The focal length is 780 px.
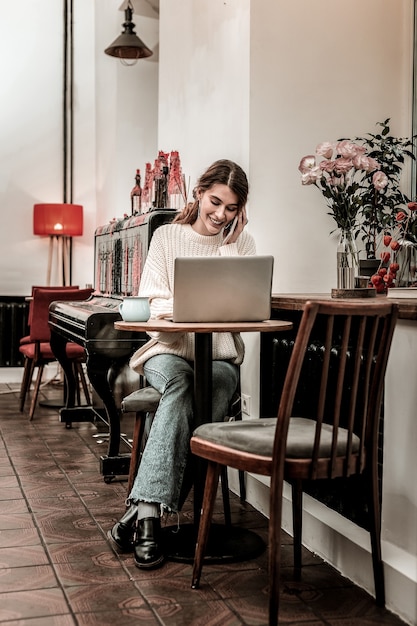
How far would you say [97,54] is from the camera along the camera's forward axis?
303 inches

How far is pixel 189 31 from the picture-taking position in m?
4.69

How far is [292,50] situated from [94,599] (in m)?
2.68

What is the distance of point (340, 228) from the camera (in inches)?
141

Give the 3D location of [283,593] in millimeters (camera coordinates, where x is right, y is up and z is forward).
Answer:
(242, -905, 2508)

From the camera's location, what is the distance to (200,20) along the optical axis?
4.48 meters

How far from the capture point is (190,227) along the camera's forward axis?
3.29 meters

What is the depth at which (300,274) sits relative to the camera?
388cm

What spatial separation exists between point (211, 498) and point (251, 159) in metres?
1.87

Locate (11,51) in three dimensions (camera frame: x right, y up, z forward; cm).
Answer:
(-196, 260, 774)

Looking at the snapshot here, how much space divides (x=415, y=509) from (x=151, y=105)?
5592 mm

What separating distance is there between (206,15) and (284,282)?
1651 mm

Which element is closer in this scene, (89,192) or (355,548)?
(355,548)

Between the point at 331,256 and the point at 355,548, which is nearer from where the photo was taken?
the point at 355,548

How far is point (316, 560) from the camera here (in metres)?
2.82

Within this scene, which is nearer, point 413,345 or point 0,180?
point 413,345

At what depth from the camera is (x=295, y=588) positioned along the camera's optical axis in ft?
8.38

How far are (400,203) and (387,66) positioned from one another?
749 millimetres

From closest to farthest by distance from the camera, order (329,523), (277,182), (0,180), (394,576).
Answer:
(394,576)
(329,523)
(277,182)
(0,180)

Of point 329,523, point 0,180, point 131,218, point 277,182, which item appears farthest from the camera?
point 0,180

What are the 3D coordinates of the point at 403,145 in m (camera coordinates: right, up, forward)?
(0.95, 0.81, 3.77)

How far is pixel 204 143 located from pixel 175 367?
74.4 inches

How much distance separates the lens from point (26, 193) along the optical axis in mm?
7781
